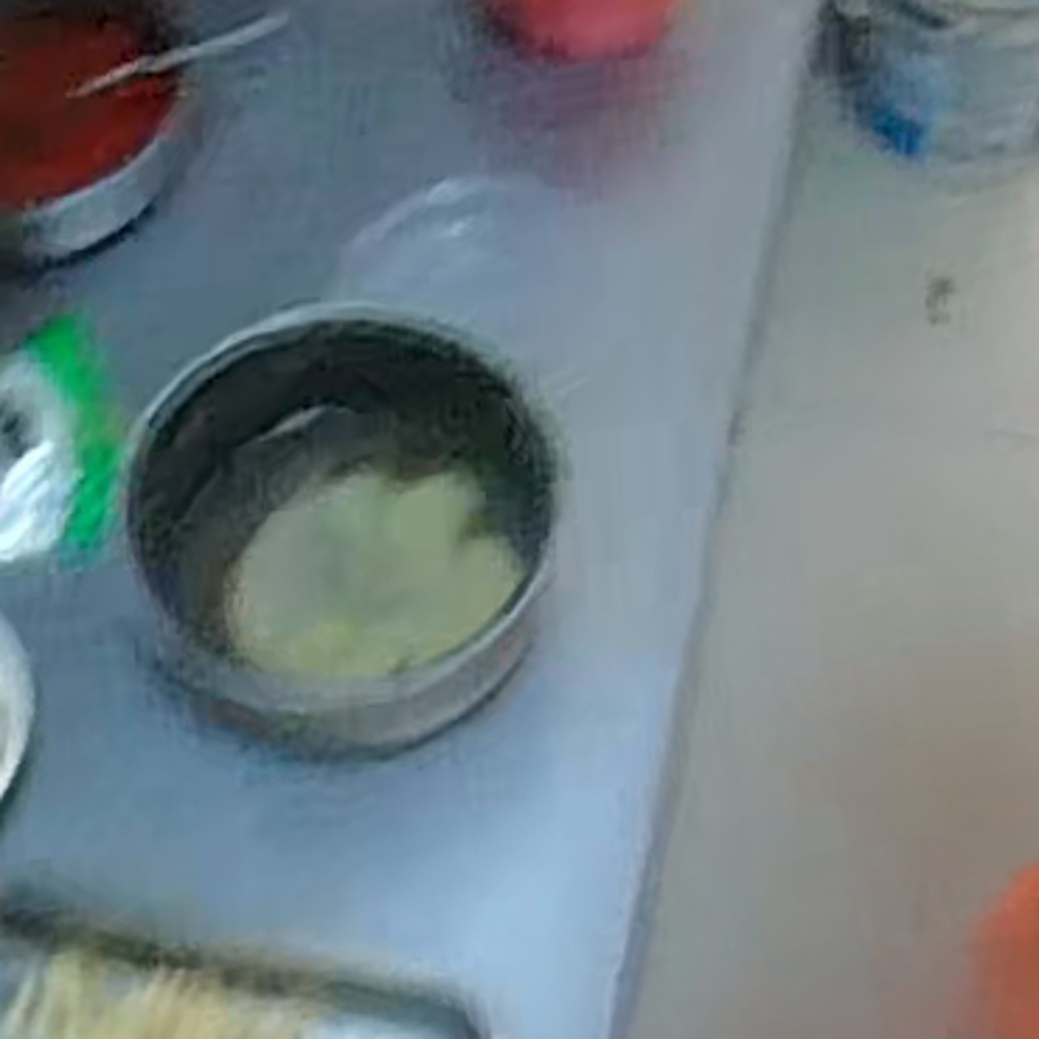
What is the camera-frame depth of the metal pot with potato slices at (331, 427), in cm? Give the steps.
Edges: (336, 306), (336, 756)
Actual size across the view ≈ 22.5 cm
Size in pixels = 756 - 306 = 450 px
Focal length ≈ 1730 px
Distance = focal length · actual size / size in pixels = 1730 · 22.5 / 450 = 86.5 cm
